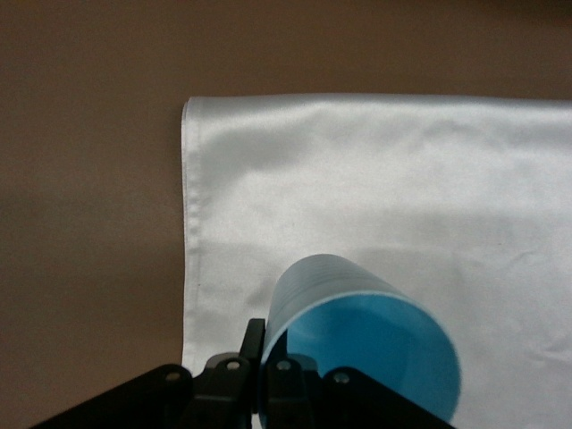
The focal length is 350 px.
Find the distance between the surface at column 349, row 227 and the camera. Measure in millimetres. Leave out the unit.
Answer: 289
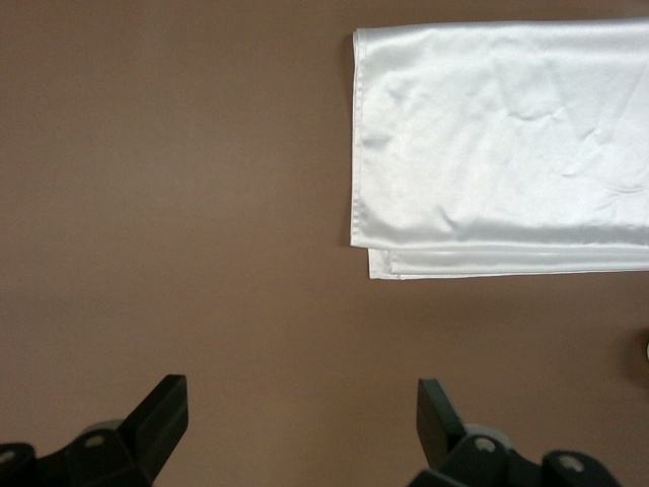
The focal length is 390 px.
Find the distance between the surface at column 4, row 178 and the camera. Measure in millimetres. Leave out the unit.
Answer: 582
